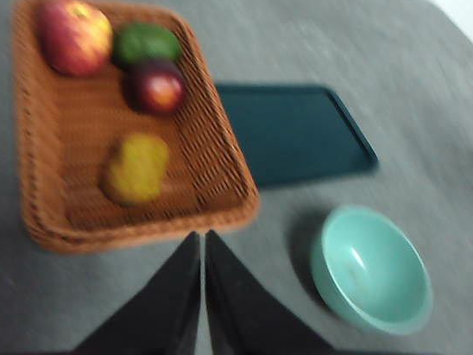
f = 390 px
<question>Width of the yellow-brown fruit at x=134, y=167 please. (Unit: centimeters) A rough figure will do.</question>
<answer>approximately 5 cm</answer>
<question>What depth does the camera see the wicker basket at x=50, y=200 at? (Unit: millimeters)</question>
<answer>approximately 309 mm</answer>
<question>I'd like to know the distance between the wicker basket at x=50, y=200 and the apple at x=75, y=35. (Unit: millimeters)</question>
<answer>approximately 167 mm</answer>
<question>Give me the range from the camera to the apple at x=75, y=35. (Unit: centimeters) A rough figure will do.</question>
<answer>approximately 38 cm</answer>
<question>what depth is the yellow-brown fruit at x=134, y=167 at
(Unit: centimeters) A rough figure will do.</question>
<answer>approximately 33 cm</answer>
